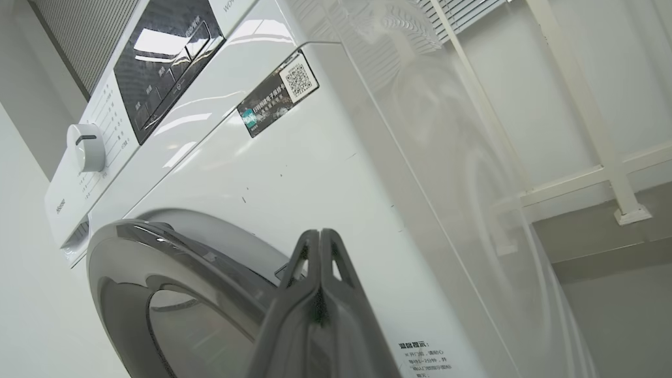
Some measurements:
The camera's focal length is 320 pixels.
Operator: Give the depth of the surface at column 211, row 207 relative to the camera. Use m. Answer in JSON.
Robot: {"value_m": 0.276}
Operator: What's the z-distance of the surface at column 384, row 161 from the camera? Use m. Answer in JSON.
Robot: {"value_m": 0.216}
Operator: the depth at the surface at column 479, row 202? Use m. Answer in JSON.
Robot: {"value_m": 0.350}
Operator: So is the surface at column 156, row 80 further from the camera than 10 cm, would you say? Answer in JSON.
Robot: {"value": true}
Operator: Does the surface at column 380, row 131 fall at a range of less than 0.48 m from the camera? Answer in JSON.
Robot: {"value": true}
